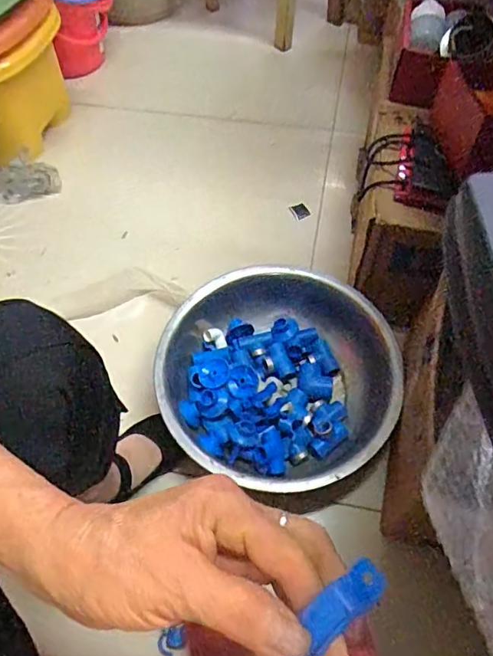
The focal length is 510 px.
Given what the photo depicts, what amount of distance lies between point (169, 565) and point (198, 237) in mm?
962

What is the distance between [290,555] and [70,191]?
3.423 feet

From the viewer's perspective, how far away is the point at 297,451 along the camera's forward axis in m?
0.729

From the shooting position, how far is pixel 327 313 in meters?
0.815

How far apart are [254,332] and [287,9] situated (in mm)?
861

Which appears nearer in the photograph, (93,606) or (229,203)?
(93,606)

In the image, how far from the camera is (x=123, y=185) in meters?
1.124

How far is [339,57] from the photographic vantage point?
1316 millimetres

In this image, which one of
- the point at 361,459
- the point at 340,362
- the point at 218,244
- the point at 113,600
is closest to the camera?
the point at 113,600

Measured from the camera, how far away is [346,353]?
807mm

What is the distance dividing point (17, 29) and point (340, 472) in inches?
36.30

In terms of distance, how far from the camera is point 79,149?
1167 mm

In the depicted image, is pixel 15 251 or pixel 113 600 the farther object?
pixel 15 251

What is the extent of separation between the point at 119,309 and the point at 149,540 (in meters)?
0.751

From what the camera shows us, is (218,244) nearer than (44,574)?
No

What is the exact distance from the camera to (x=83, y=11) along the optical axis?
1.148 metres

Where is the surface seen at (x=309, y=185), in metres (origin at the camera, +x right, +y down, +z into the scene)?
(0.144, -0.325, 1.161)

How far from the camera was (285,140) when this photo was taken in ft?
3.975

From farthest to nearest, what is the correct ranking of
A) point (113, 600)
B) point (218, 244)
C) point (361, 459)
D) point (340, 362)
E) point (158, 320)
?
1. point (218, 244)
2. point (158, 320)
3. point (340, 362)
4. point (361, 459)
5. point (113, 600)

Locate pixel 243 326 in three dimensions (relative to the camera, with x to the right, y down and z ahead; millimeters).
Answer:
(-5, -2, 834)

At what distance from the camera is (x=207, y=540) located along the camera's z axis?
0.209m

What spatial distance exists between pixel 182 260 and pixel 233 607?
3.056 feet

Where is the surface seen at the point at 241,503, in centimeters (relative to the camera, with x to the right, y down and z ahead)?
(-0.2, 7.4, 21.5)
